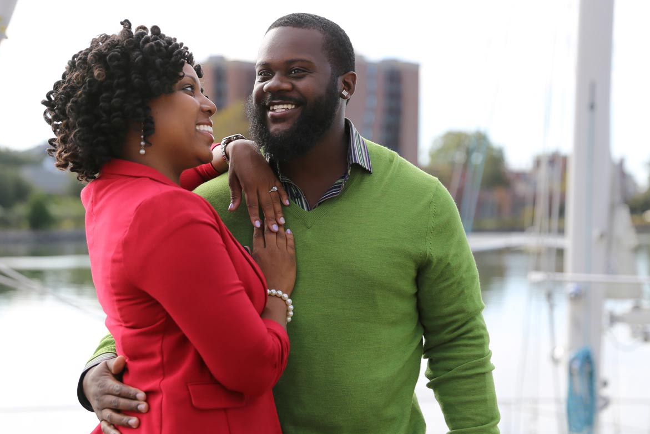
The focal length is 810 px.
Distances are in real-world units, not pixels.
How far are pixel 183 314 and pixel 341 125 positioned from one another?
55 cm

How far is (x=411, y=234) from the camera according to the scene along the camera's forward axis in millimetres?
1359

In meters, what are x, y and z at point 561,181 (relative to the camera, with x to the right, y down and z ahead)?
(1.54, -0.23, 5.30)

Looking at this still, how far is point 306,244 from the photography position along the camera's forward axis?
1.34 meters

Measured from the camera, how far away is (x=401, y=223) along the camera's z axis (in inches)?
53.8

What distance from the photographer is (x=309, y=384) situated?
1.33m

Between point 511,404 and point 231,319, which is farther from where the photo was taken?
point 511,404

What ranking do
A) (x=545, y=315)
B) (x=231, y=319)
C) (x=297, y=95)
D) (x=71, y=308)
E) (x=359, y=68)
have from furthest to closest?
(x=359, y=68)
(x=71, y=308)
(x=545, y=315)
(x=297, y=95)
(x=231, y=319)

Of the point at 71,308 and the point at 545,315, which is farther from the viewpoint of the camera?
the point at 71,308

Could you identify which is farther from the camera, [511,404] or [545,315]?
[545,315]

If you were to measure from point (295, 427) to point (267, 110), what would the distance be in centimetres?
53

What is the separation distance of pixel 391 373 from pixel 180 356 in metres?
0.41

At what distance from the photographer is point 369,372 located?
1338 millimetres

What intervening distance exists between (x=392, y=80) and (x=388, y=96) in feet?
2.24

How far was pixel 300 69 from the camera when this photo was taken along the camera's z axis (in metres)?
1.37

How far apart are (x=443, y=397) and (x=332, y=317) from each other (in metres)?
0.28

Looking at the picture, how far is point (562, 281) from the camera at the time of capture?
3.45m

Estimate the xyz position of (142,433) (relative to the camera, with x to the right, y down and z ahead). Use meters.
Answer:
(-0.25, 0.29, 1.11)

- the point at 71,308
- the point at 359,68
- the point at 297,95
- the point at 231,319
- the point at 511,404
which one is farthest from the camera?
the point at 359,68

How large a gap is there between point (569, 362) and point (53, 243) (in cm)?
2006

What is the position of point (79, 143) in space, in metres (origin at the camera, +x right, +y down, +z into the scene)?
(-0.35, -0.10, 1.14)

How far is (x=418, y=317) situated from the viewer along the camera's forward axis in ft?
4.71

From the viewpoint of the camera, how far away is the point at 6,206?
2299 cm
